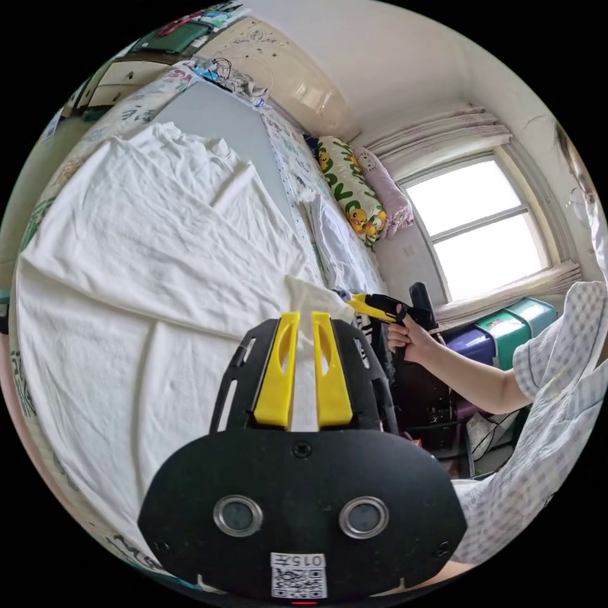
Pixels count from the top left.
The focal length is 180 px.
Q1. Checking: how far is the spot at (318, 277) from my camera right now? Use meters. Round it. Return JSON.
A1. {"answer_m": 0.60}

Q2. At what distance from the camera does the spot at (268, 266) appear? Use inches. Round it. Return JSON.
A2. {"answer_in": 15}

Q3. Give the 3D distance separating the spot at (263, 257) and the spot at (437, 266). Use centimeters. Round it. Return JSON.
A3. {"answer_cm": 198}

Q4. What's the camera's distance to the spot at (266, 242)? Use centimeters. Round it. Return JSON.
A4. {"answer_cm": 39}

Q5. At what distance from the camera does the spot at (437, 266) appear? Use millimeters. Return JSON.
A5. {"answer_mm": 1583}

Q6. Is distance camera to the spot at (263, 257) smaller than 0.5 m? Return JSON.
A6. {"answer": true}

